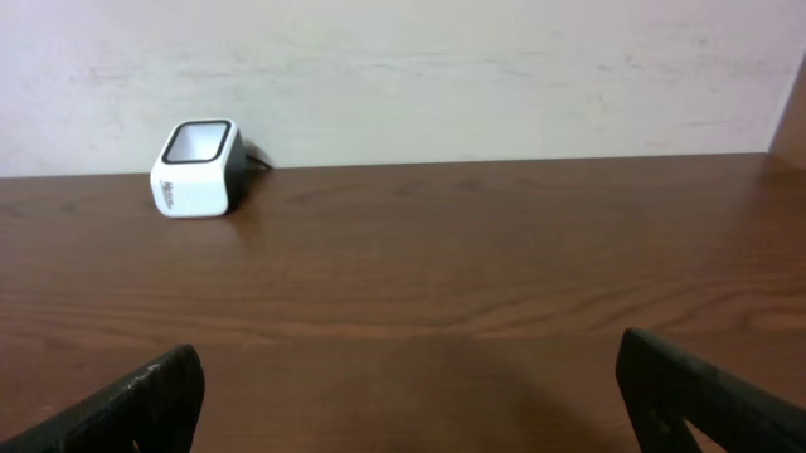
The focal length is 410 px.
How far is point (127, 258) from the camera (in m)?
0.426
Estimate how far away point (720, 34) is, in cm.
52.4
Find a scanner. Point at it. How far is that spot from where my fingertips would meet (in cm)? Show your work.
Where the fingertips would meet: at (398, 374), depth: about 9.5 cm
Scanner: at (197, 169), depth: about 46.9 cm
Forward = object depth - fingertip depth = 46.9 - 9.5 = 37.4 cm
Right of the fingertips: about -23.3 cm
Down from the fingertips: about -9.9 cm
Total distance = sqrt(forward^2 + right^2 + down^2) = sqrt(37.4^2 + (-23.3)^2 + (-9.9)^2) = 45.2 cm
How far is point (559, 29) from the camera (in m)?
0.520
